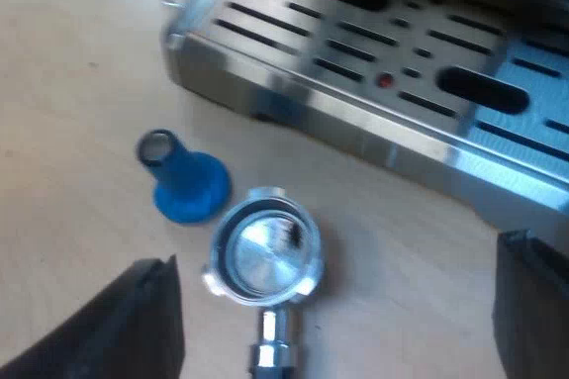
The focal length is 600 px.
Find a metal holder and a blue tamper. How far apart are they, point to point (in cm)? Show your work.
Metal holder: pixel (262, 255), depth ≈ 33.7 cm
Blue tamper: pixel (183, 181), depth ≈ 37.4 cm
Gap across the image ≈ 6.6 cm
Depth gap = 37.4 - 33.7 = 3.7 cm
Straight-line distance = √(gap across the image² + depth gap²) = √(6.6² + 3.7²) = 7.6 cm
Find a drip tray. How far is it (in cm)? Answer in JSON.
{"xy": [417, 92], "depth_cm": 35.7}
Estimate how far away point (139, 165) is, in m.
0.432
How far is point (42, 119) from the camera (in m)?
0.465
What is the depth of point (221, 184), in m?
0.399
